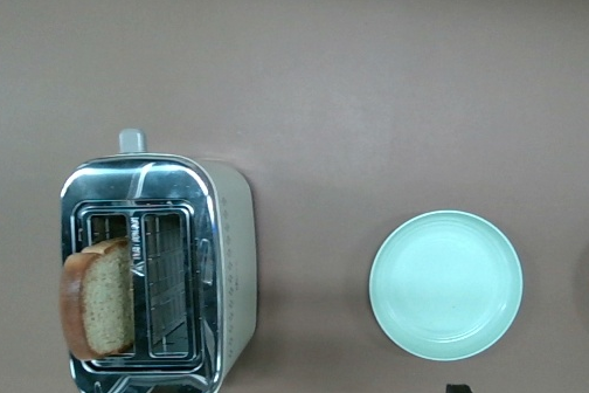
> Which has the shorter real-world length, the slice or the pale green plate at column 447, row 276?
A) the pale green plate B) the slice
B
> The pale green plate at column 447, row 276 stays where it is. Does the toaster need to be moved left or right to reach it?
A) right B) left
A
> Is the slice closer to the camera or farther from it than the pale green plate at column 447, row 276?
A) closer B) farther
A
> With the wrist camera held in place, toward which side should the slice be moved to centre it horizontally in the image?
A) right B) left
A
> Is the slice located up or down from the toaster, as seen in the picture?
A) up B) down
B
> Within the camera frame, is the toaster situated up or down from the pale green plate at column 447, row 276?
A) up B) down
A
